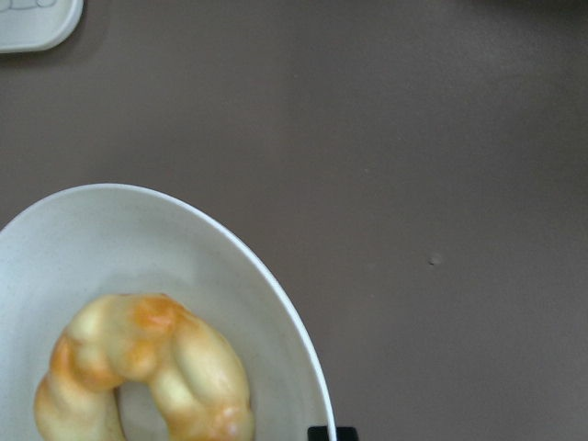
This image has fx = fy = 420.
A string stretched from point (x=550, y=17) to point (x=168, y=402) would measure 0.280 m.
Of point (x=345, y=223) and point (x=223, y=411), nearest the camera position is point (x=223, y=411).
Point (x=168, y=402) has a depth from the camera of 0.160 m.
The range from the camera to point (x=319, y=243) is 0.272 m.
